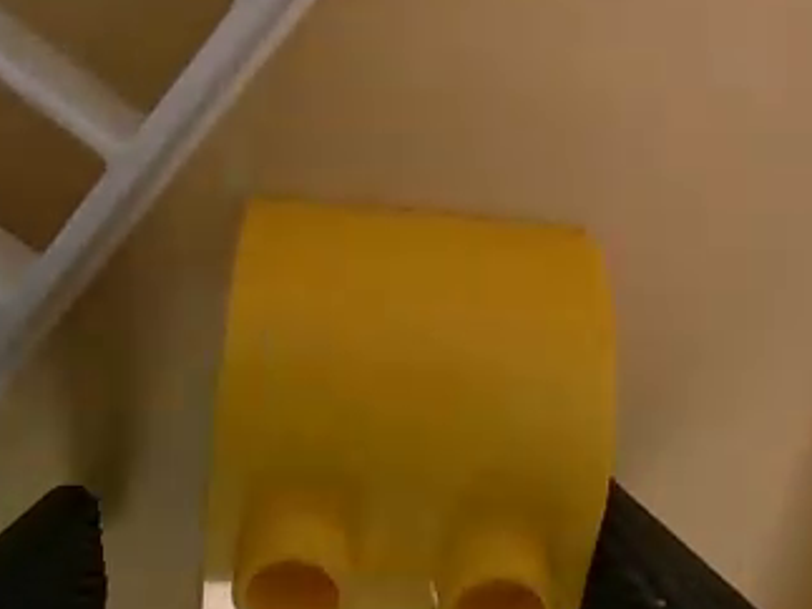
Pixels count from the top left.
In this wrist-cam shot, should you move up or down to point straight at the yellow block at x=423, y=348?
up
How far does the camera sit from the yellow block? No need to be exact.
8 centimeters
